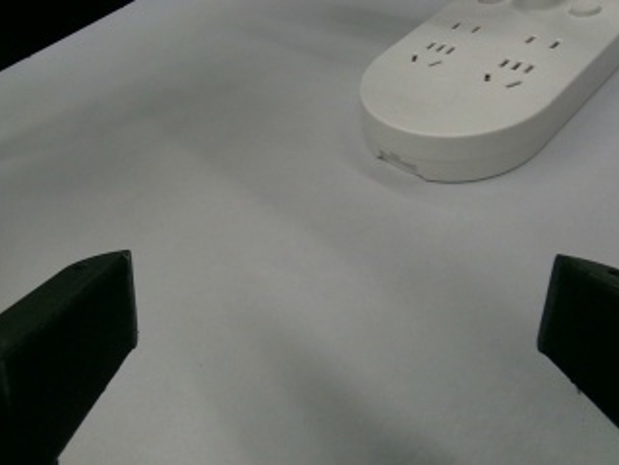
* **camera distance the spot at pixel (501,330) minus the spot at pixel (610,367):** 0.092 meters.
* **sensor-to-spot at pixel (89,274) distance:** 0.079 meters.
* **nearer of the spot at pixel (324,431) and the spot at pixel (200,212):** The spot at pixel (324,431).
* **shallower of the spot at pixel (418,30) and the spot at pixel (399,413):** The spot at pixel (399,413).
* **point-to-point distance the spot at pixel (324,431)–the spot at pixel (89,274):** 0.114 meters.
